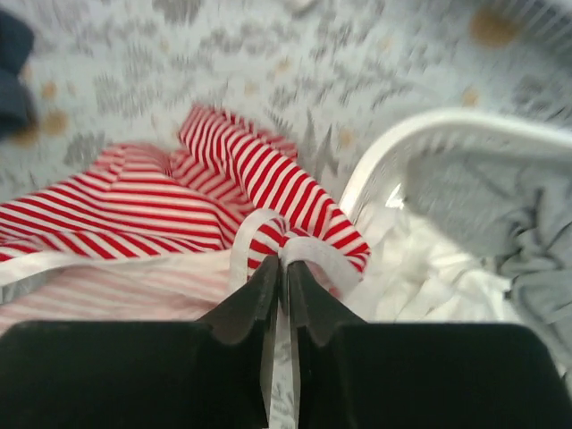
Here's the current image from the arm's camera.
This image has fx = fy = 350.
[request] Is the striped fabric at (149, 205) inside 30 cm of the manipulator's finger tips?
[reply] Yep
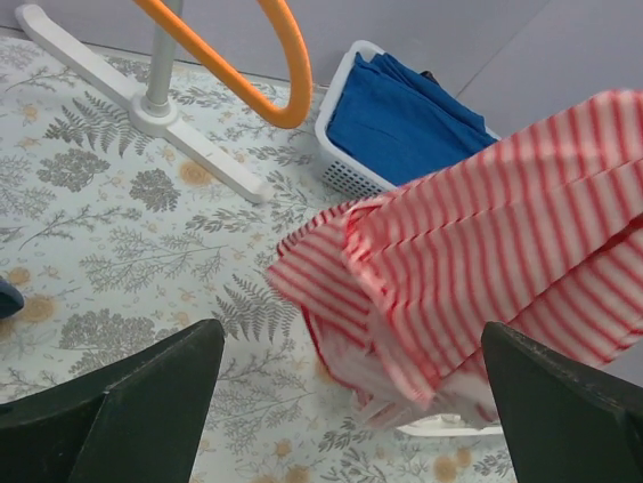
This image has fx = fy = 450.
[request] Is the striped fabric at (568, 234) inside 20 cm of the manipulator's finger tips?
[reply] Yep
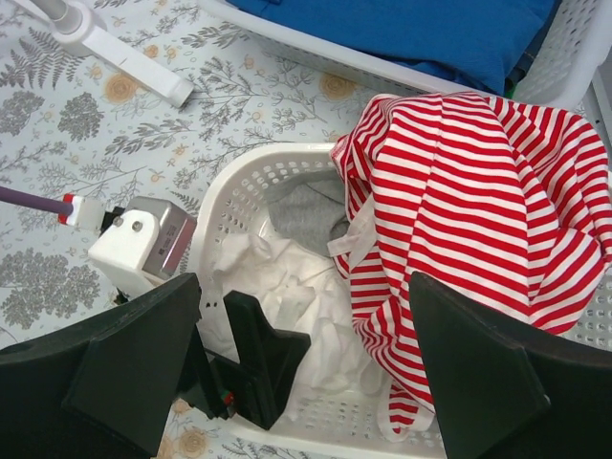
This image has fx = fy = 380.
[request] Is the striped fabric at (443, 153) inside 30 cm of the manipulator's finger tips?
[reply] Yep
